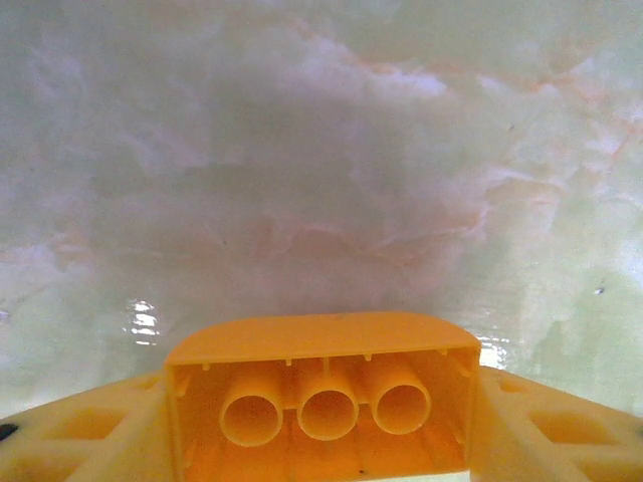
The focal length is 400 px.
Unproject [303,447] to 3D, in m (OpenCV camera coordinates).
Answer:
(-0.004, 0.049, 0.093)

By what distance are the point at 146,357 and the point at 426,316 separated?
0.249 feet

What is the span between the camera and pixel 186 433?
0.247ft

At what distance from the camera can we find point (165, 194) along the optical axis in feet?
0.319

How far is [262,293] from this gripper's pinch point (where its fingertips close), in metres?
0.025

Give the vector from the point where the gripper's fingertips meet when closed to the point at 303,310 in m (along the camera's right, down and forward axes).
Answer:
(-0.006, -0.011, 0.011)

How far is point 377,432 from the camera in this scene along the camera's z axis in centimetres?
9.5

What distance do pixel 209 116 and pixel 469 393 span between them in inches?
3.34

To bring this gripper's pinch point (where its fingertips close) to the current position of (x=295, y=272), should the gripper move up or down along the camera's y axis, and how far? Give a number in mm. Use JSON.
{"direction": "up", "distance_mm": 21}

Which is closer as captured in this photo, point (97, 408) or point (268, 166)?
point (97, 408)

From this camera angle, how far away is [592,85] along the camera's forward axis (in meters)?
0.099

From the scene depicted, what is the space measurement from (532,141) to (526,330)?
0.053 meters

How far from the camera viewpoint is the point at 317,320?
10.1 centimetres

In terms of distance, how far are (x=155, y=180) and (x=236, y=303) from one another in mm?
37

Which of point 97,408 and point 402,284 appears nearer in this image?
point 97,408

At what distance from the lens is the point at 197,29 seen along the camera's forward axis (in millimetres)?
90

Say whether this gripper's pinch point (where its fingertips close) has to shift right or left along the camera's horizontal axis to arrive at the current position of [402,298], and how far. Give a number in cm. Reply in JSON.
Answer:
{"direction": "right", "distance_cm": 2.1}

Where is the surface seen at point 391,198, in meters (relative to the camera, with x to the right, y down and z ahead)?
(0.018, -0.011, 0.102)

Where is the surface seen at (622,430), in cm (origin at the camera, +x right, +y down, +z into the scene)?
(4.8, 3.0, 6.2)

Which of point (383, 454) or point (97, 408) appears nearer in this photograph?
point (97, 408)

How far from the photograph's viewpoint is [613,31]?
0.097 metres

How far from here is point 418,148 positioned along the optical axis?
0.099 m

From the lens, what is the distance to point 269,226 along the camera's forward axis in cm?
10.1

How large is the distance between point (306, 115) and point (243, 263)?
40 mm
